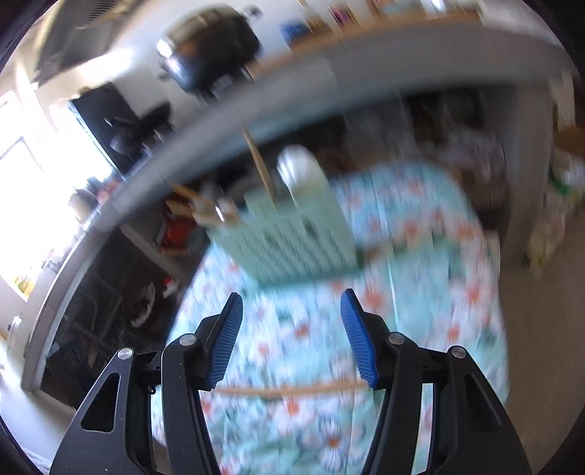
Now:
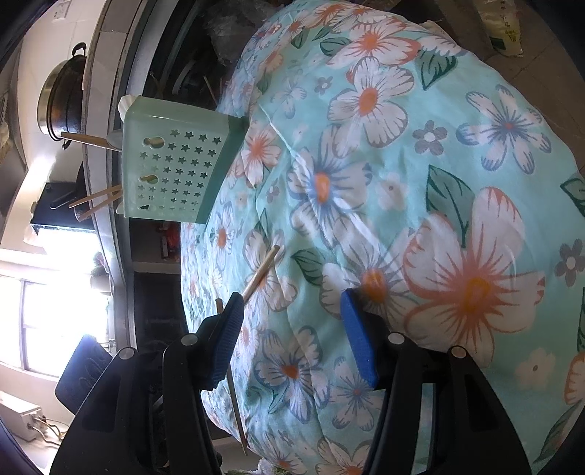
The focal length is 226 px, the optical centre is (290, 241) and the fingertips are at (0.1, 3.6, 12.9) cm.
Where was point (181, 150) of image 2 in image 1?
[318, 248]
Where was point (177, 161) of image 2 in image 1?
[305, 251]
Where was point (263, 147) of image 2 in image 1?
[379, 303]
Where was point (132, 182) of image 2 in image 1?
[254, 228]
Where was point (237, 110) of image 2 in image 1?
[355, 233]
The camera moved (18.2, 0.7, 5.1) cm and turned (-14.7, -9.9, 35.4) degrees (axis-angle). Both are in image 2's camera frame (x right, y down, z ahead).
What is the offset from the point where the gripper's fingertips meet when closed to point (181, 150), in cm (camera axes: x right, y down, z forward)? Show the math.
Same point in image 1: (318, 248)
Lens distortion: too large to triangulate
Estimated depth ≈ 21.9 cm
Right of the camera ≈ -12.4 cm
Down from the camera ≈ -10.3 cm
Offset = (right, down, depth) − fingertips = (-12.4, -10.3, 21.9) − (0.1, 3.6, 12.9) = (-12.5, -13.9, 9.0) cm
Is that point where the fingertips would close? no
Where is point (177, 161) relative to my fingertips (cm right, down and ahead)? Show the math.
Same point in image 1: (305, 251)
Lens distortion: too large to triangulate
Estimated depth ≈ 23.0 cm
Right of the camera ≈ -13.3 cm
Down from the camera ≈ -9.4 cm
Offset = (right, down, depth) − fingertips = (-13.3, -9.4, 23.0) − (0.1, 3.6, 12.9) = (-13.4, -13.0, 10.1) cm
Is that point where the fingertips would close? no
